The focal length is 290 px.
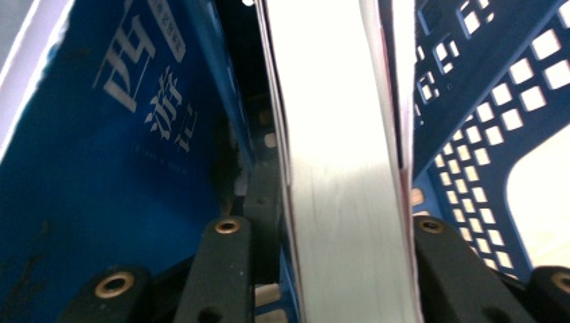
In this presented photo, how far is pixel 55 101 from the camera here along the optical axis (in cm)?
4.8

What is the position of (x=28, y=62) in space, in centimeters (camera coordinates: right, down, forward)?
(-4.5, -1.8, 5.1)

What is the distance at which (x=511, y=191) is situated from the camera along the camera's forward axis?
0.30 meters

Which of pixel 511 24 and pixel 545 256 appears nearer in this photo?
pixel 511 24

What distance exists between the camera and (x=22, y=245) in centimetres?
4.7

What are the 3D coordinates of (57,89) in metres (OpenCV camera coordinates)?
(-0.041, -0.013, 0.052)

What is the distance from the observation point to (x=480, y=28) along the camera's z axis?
8.1 cm

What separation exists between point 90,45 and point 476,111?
241 mm

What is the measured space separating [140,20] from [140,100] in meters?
0.02

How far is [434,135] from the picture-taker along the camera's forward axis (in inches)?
4.91

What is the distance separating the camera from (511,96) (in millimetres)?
185

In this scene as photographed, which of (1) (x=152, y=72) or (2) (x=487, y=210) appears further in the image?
(2) (x=487, y=210)

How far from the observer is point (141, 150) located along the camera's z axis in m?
0.09

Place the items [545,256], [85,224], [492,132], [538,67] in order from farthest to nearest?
[545,256], [492,132], [538,67], [85,224]

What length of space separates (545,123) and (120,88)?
0.21 meters

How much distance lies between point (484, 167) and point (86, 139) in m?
0.25

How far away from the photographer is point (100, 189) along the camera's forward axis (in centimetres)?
6.6
